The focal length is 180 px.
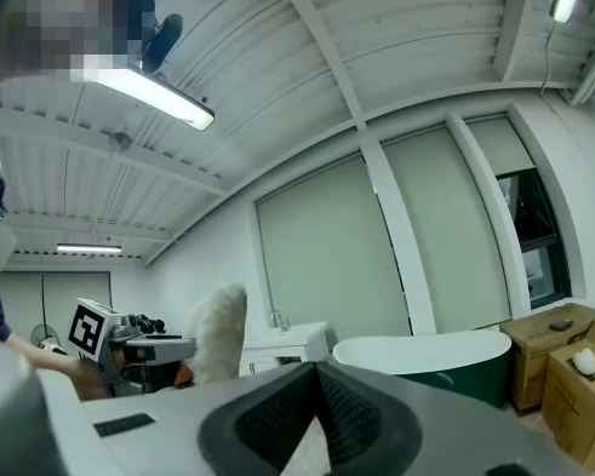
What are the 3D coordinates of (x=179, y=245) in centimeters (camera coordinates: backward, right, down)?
(-304.9, -209.0, 7.8)

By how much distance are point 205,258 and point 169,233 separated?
44.52 inches

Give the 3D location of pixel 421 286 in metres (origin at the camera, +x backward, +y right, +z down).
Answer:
(-1.250, 0.999, 0.372)

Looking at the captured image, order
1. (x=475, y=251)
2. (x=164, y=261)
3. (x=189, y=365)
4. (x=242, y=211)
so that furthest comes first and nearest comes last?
(x=164, y=261) > (x=242, y=211) > (x=475, y=251) > (x=189, y=365)

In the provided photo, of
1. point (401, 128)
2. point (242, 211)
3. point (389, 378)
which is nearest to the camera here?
point (389, 378)

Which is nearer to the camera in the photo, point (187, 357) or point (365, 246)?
point (187, 357)

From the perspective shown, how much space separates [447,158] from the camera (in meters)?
1.381

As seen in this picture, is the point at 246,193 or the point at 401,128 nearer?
the point at 401,128

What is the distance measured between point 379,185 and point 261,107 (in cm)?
126.7

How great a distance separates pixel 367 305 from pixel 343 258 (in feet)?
1.675

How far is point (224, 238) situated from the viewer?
2.407 m

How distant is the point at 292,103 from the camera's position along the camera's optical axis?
151.5cm

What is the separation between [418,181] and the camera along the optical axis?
1.500m

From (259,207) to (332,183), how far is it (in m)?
0.977

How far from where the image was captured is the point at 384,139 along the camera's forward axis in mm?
1681

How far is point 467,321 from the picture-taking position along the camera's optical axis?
1083 millimetres

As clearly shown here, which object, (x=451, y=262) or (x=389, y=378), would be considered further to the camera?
(x=451, y=262)

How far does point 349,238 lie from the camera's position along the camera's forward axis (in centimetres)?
173.5

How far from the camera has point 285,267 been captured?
204.9 centimetres

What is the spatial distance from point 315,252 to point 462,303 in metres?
1.481

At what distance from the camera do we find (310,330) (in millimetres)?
1482

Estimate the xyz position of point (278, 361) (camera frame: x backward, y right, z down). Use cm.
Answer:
(-127.7, -17.9, 98.2)

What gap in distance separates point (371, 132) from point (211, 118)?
1.389m
